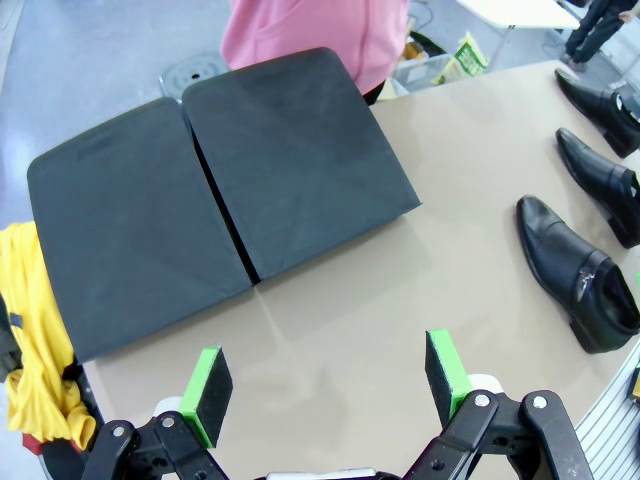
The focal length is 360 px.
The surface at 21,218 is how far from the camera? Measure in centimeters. 136.7 cm
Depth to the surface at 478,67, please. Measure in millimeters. 1574 mm
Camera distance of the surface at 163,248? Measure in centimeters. 35.7 cm
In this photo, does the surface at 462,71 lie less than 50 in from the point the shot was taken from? no
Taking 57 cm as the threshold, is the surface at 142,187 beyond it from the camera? no
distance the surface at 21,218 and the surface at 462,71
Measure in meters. 2.399 m
